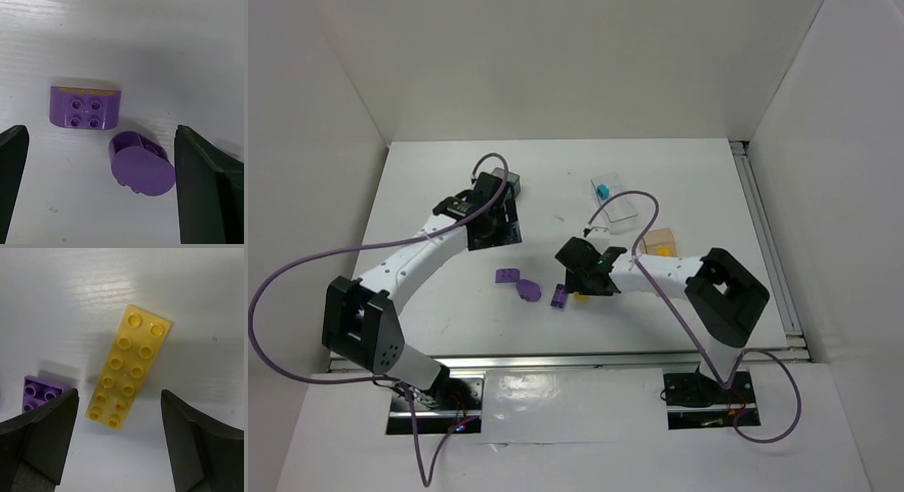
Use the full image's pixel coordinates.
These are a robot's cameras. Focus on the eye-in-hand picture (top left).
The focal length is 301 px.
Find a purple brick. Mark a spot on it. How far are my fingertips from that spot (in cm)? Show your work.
Where the fingertips would meet: pixel (91, 134), depth ≈ 14.9 cm
Purple brick: pixel (85, 107), depth ≈ 25.1 cm
Ahead = object depth - fingertip depth = 25.1 - 14.9 = 10.2 cm
Right of the fingertips ≈ -1.0 cm
Down from the fingertips ≈ -1.1 cm
Total distance = sqrt(ahead^2 + right^2 + down^2) = sqrt(10.2^2 + (-1.0)^2 + (-1.1)^2) = 10.3 cm
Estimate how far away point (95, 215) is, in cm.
31.2
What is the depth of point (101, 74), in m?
0.264
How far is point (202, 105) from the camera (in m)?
0.281
